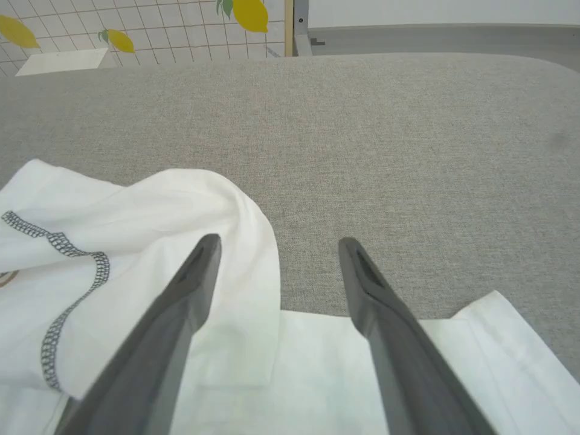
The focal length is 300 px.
How much distance separates the camera from the spot at (491, 165)?
Answer:
The depth is 22.5cm.
How far into the scene is the spot at (164, 234), counting from the camera?
Answer:
The depth is 15.7cm.
Work out how far the spot at (313, 120) is from the spot at (170, 225).
Answer:
Straight line: 14.5cm.
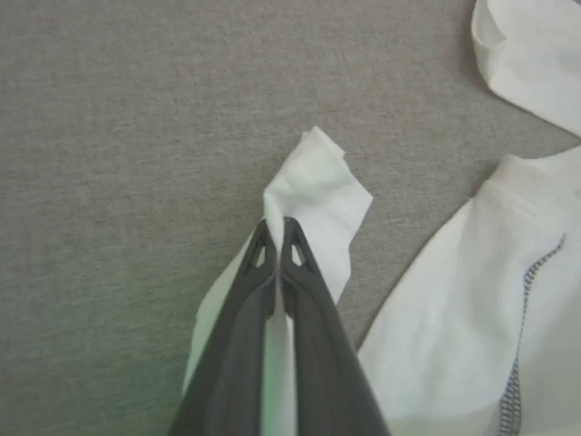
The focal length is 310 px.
How much distance separates the camera from the spot at (248, 96)?
Answer:
The depth is 12.3cm.
How far into the scene is the spot at (239, 234), counting from the camera?
Answer:
The depth is 11.4cm.
Work out how far the spot at (448, 286) is from the spot at (239, 234).
Answer:
Straight line: 9.2cm.
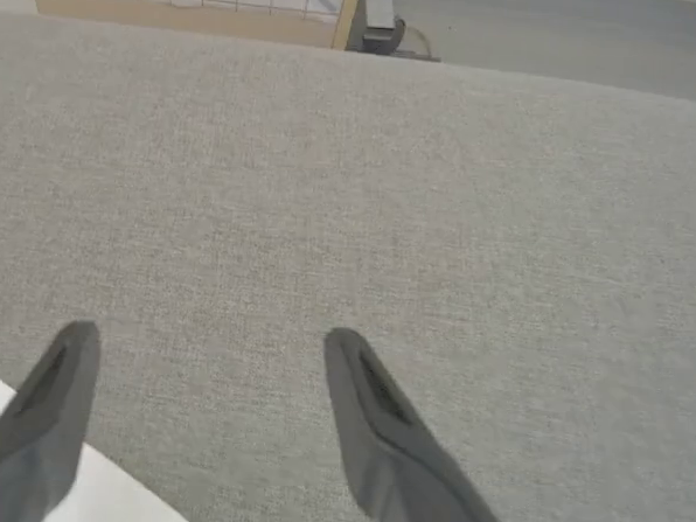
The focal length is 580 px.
How much distance separates the camera from the spot at (213, 251)?
Answer:
The depth is 24.4cm.
How far into the scene is the spot at (607, 197), counting from the camera?
Answer:
The depth is 32.4cm.
Work out how far the spot at (213, 251) is from the spot at (359, 136).
Answer:
Straight line: 10.7cm.
